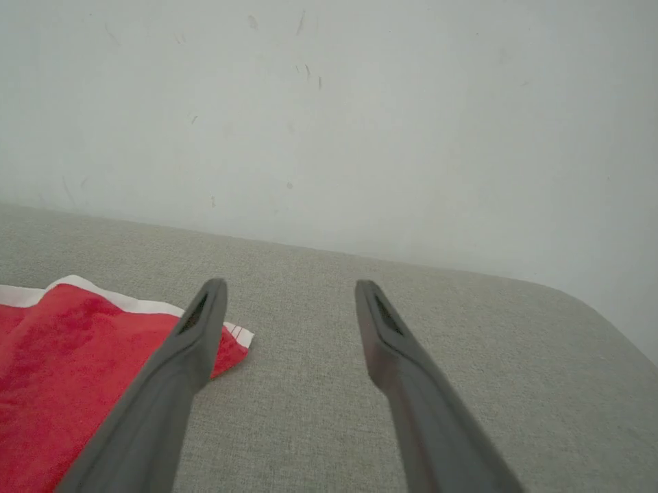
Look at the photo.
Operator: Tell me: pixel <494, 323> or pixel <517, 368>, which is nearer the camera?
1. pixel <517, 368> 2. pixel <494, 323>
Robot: 1. pixel <517, 368>
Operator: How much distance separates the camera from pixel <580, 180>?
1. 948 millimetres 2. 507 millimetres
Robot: 2. 507 millimetres
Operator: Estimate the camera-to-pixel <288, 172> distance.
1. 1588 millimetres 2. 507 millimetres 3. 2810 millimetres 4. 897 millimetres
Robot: 2. 507 millimetres
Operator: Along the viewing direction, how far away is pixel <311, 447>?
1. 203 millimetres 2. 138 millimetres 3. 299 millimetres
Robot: 1. 203 millimetres
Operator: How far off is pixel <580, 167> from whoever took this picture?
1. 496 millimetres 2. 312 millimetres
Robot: 1. 496 millimetres
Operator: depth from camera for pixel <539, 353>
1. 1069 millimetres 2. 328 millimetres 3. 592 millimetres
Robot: 2. 328 millimetres
